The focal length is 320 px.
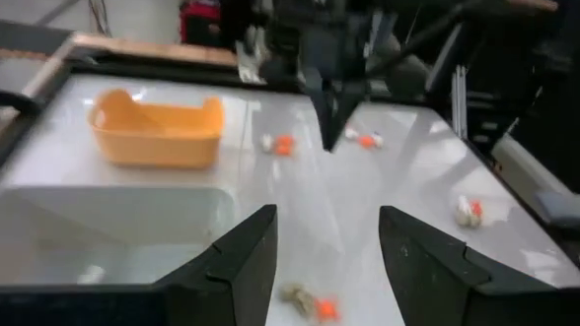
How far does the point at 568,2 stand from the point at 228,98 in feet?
8.356

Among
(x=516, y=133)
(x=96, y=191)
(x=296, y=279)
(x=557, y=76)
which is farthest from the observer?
(x=516, y=133)

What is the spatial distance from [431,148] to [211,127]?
1.303 feet

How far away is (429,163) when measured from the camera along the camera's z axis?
54.4cm

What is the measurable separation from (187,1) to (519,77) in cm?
248.1

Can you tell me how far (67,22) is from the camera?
2.580 meters

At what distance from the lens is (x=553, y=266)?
1.359ft

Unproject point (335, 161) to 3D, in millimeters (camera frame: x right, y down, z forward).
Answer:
(72, -3, 500)

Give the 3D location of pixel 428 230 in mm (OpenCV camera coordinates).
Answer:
(36, 18, 82)

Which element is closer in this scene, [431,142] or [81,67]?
[81,67]

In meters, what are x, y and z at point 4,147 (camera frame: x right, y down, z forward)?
(-0.331, -0.018, 0.378)

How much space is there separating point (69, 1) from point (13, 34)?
0.838m

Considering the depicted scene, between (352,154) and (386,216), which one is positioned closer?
(386,216)

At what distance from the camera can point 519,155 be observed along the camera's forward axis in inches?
92.18

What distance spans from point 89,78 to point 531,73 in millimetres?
915

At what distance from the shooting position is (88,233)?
30.1 cm

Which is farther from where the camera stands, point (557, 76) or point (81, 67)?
point (557, 76)

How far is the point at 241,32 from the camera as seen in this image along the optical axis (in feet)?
2.801

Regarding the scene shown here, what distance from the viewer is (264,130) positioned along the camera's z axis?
0.524 m

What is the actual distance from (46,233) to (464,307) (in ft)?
1.124

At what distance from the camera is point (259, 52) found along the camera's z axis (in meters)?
0.709

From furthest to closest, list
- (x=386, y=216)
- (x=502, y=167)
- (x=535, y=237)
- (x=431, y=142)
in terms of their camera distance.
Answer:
(x=502, y=167) > (x=431, y=142) > (x=535, y=237) > (x=386, y=216)

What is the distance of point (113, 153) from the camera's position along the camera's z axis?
0.387 meters
